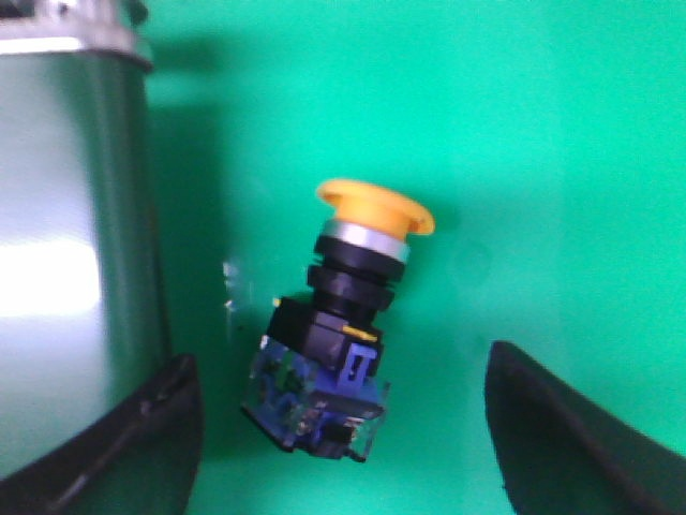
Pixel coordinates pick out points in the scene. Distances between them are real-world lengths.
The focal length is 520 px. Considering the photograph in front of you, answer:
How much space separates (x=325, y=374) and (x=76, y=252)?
0.208 ft

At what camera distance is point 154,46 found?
6.60 inches

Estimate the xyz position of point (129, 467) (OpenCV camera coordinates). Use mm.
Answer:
(-33, 33, 79)

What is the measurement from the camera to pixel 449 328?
0.184 metres

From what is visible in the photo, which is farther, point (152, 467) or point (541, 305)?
point (541, 305)

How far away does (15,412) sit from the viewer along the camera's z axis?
0.346 feet

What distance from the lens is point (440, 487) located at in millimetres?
181

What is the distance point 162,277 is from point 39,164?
35 millimetres

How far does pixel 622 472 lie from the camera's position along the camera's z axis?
0.225ft

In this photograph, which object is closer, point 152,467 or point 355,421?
point 152,467

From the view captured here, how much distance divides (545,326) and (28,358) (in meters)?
0.154

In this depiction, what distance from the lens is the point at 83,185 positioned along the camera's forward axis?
10.9 cm

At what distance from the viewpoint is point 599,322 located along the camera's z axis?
0.607 ft

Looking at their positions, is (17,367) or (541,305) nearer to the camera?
(17,367)

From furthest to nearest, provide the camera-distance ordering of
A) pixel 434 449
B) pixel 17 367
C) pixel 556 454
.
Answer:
pixel 434 449 → pixel 17 367 → pixel 556 454

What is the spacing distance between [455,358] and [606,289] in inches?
2.31

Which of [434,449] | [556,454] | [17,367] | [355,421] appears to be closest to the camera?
[556,454]

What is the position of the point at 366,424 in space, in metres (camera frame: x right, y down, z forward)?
(0.005, 0.048, 0.143)

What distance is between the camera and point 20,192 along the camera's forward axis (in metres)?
0.106

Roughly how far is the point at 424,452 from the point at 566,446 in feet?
0.356

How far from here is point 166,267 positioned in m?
0.165

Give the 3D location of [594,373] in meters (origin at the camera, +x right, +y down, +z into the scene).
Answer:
(0.086, 0.044, 0.183)
